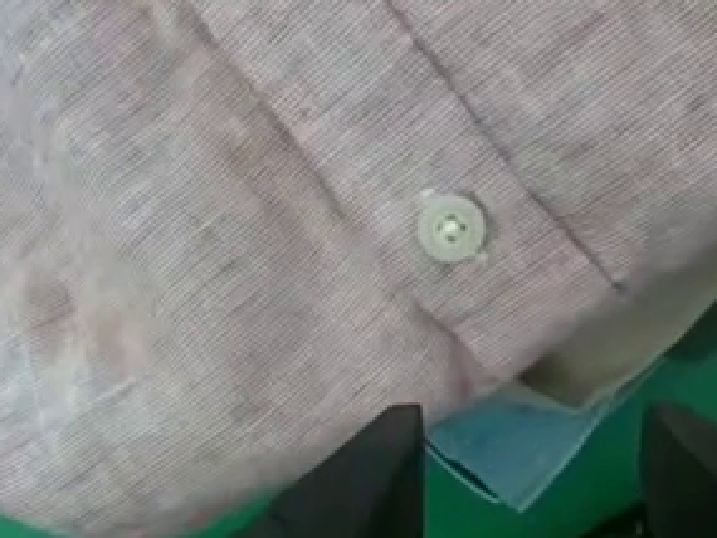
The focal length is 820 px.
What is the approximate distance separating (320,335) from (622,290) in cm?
6.2

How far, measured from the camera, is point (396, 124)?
0.509ft

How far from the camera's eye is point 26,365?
0.189 meters

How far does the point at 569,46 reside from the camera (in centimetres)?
14.3

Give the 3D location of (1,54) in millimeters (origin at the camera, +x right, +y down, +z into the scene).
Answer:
(-72, -44, 179)

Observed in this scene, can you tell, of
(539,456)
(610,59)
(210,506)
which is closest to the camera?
(610,59)

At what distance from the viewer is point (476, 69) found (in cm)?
14.8

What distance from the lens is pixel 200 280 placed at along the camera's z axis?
0.174m

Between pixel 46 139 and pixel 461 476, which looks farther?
pixel 461 476

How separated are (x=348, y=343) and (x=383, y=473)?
3.59 inches

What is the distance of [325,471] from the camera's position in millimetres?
78

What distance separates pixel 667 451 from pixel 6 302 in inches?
6.04

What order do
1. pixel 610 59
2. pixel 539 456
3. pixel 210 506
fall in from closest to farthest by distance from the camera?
pixel 610 59
pixel 210 506
pixel 539 456

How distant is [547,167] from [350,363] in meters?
0.057

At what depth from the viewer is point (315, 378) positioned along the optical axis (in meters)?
0.171

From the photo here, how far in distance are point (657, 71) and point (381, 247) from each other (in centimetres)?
6.1

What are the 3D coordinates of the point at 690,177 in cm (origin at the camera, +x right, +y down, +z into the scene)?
(6.0, -1.7, 14.1)

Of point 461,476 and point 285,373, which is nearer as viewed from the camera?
point 285,373

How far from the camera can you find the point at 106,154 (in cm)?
17.6

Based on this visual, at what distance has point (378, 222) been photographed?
0.529ft

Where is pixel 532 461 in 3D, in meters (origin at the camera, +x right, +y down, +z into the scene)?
(0.058, 0.064, 0.263)

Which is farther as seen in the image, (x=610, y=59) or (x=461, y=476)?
(x=461, y=476)
